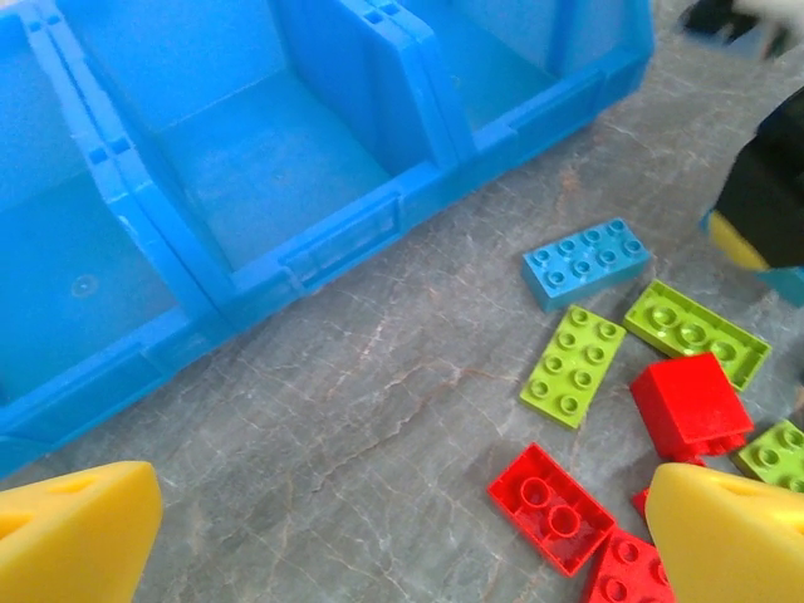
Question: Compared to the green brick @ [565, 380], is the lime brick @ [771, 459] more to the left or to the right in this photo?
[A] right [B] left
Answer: [A] right

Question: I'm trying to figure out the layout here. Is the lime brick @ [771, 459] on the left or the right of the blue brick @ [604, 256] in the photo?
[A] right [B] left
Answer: [A] right

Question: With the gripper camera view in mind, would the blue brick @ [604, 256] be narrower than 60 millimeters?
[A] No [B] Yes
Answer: [B] Yes

